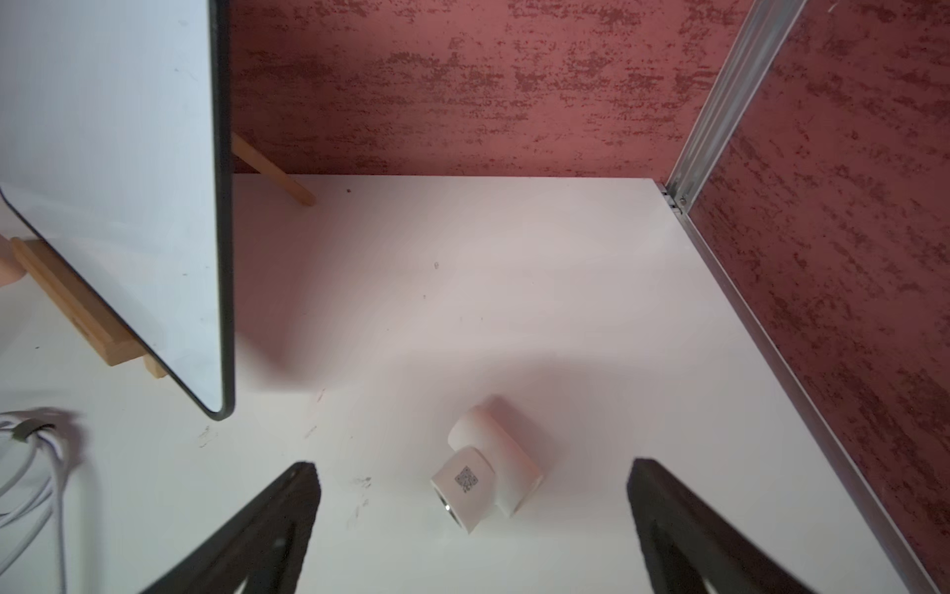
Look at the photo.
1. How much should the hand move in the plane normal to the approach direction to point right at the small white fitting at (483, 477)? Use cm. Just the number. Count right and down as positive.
[+0.8, +10.0]
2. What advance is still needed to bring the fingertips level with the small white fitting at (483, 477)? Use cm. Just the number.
7.3
